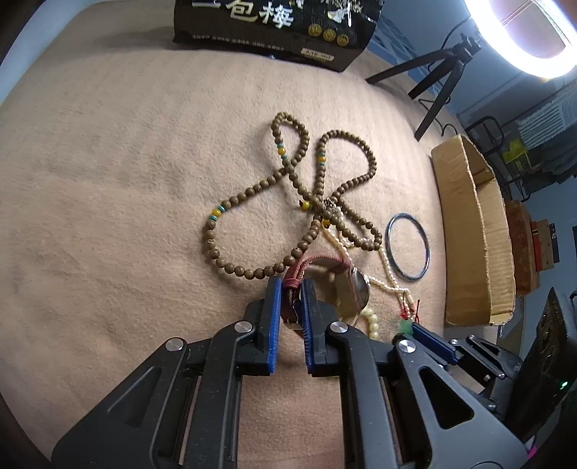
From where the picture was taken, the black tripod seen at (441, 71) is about 9.2 inches away.
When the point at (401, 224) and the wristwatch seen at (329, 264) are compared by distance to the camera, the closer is the wristwatch seen at (329, 264).
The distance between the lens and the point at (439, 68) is 9.2 inches.
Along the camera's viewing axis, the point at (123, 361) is 3.6 inches out.
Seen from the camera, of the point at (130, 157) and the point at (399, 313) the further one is the point at (399, 313).
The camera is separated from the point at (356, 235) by 7.1 inches.
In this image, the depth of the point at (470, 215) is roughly 7.6 inches.
